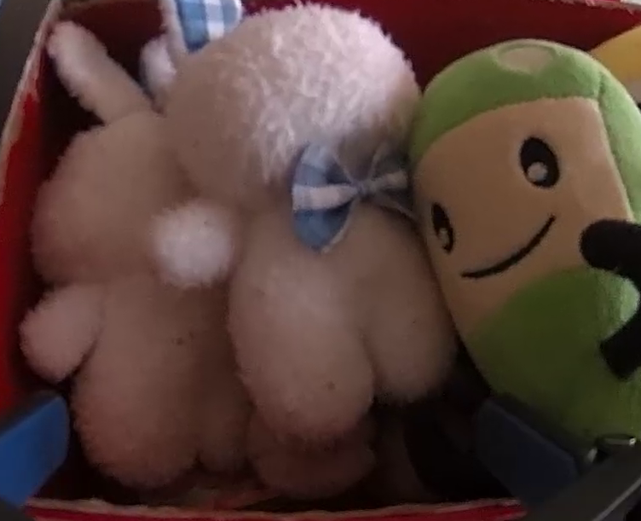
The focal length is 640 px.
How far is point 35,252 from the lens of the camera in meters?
0.19

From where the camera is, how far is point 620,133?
0.15 m

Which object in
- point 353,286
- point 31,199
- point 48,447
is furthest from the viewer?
point 31,199

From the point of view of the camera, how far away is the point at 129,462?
178 millimetres

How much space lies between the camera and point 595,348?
0.456ft

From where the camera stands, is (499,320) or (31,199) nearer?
(499,320)

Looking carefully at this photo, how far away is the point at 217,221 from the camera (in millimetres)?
169

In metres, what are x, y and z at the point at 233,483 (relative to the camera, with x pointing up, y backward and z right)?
(-0.069, -0.186, -0.026)

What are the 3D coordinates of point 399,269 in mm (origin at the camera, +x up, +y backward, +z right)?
(-2, -175, 22)

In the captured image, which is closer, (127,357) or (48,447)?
(48,447)

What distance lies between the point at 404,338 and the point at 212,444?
0.214 ft

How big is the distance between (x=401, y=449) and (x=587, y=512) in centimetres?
10.9

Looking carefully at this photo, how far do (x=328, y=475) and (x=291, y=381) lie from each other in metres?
0.04

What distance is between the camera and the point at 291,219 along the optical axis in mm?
167

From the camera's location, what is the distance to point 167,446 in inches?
7.09

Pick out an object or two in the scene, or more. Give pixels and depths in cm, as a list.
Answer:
- bunny [258, 224]: 17.1 cm
- green toy [557, 234]: 14.8 cm

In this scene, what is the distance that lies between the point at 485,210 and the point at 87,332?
4.72 inches

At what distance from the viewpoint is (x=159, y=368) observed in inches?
7.19
